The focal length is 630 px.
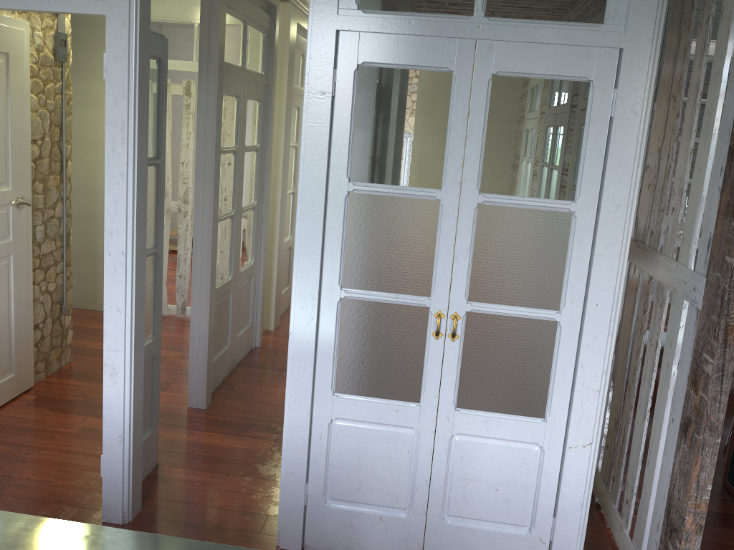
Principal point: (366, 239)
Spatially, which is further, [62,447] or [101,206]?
[101,206]

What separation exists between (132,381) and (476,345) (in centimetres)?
148

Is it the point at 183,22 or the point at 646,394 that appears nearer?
the point at 646,394

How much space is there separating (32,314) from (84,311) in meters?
1.75

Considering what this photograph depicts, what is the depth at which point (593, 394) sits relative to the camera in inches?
97.7

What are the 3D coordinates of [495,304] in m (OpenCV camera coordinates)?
(0.51, 0.26, 2.50)

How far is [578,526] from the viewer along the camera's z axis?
2580 mm

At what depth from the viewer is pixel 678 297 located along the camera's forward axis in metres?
2.53

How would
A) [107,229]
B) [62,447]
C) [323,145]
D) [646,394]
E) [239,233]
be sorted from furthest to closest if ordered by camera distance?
[239,233]
[62,447]
[646,394]
[107,229]
[323,145]

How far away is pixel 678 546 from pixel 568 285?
3.30ft

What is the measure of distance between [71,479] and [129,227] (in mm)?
1437

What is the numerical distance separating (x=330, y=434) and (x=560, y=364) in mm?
985

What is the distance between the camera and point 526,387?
2539 mm

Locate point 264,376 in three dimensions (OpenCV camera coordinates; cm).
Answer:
(-75, 99, 461)

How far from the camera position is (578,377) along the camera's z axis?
8.14 ft

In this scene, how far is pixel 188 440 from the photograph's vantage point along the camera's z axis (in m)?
3.61

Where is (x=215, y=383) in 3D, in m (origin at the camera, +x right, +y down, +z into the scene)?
(-1.02, 0.97, 4.29)

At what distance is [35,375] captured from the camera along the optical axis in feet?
13.7

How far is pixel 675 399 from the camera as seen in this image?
2.46 metres

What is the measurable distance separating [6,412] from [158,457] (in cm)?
110

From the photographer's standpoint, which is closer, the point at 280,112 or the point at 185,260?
the point at 280,112

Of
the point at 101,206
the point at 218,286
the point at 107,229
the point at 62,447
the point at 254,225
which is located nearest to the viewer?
the point at 107,229

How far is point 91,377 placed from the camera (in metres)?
4.36
